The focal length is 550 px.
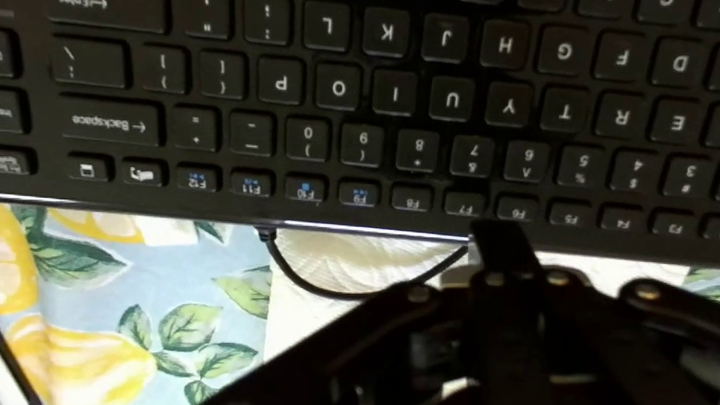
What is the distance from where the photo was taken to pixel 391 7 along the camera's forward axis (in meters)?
0.167

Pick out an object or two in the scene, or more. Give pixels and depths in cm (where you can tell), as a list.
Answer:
- tablecloth (129, 306): 27.5 cm
- thin black cable (327, 293)
- black keyboard (397, 67): 17.5 cm

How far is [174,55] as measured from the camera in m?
0.178

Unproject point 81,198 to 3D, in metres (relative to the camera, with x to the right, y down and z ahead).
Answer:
(-0.099, -0.001, 0.204)

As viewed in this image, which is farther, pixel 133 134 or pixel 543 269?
pixel 133 134

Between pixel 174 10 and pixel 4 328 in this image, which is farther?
pixel 4 328

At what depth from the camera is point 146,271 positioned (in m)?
0.265

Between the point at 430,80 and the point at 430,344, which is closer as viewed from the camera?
the point at 430,344

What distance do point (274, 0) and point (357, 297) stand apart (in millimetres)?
122

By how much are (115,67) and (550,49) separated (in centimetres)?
13.9

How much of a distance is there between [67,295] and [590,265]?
0.788 ft

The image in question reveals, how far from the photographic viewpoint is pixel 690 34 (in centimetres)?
16.7

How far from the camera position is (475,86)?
6.93 inches

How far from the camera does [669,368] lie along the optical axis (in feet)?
0.288

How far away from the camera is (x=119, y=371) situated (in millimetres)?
294

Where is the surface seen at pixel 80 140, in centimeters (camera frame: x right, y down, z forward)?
(-9.5, -2.1, 19.5)

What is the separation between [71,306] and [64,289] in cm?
1.0

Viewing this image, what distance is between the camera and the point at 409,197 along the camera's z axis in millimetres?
192
